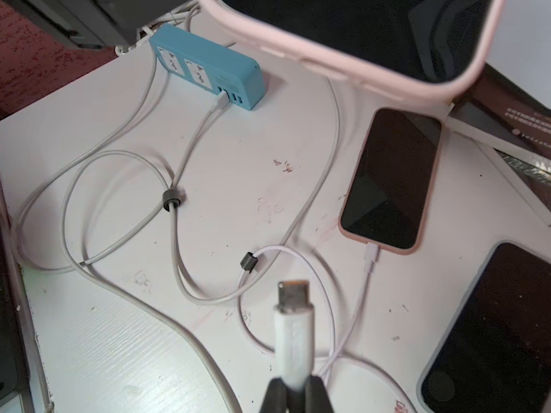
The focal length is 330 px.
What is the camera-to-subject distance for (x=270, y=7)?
3.11 inches

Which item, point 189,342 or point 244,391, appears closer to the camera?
point 244,391

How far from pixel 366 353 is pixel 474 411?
0.08 meters

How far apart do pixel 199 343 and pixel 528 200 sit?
0.32m

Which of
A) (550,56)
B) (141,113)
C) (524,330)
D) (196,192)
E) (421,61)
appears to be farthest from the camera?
(141,113)

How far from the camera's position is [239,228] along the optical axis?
336 mm

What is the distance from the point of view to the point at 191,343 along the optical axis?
28.9cm

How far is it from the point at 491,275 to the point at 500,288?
11 millimetres

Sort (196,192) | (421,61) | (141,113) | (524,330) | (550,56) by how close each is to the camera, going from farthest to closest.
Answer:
(141,113) → (196,192) → (550,56) → (524,330) → (421,61)

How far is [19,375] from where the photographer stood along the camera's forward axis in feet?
0.98

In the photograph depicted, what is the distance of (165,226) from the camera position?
352 millimetres

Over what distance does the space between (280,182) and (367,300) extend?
0.464 feet

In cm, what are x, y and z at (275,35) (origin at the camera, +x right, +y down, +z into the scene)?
(0.0, -3.8, 7.9)

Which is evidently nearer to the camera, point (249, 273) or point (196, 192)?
point (249, 273)

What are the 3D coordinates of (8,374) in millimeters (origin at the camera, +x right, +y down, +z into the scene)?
(-228, 134, 298)

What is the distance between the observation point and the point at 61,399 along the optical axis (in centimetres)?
29.1

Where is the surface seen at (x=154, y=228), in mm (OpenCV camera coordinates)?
(-124, 21, 353)

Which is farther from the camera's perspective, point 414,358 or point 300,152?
point 300,152

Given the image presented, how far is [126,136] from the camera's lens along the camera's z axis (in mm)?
420

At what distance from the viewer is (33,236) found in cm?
37.4

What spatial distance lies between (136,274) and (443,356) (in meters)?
0.28

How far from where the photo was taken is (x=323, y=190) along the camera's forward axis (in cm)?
34.0

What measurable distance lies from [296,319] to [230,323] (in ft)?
0.68
